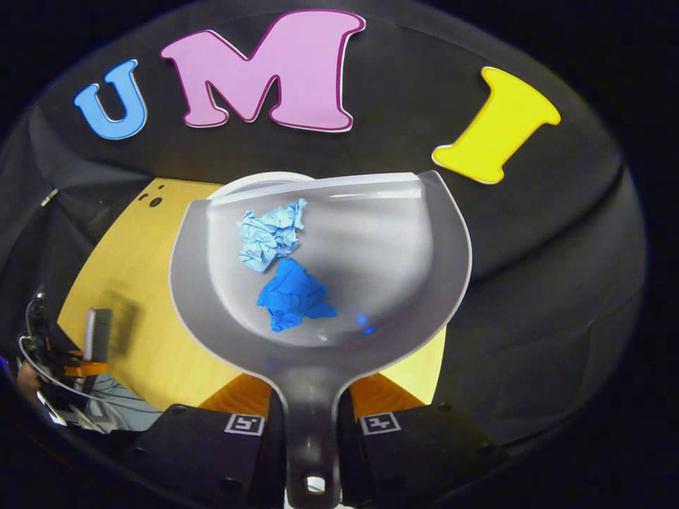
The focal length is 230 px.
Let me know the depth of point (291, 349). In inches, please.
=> 5.4 inches
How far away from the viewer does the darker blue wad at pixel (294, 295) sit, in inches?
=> 6.1 inches
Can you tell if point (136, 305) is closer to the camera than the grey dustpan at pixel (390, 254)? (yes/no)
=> No
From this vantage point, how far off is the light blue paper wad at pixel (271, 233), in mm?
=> 164 millimeters
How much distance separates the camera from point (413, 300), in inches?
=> 5.8 inches
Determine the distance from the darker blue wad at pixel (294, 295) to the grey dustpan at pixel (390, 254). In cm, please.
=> 7.7 centimeters
